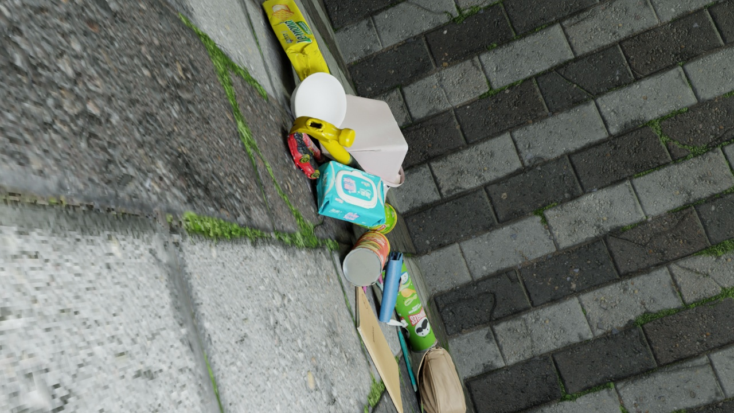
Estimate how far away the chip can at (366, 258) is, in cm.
100.1
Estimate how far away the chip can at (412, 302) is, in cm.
133.7
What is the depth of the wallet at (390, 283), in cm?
110.0
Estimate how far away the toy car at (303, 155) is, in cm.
85.6
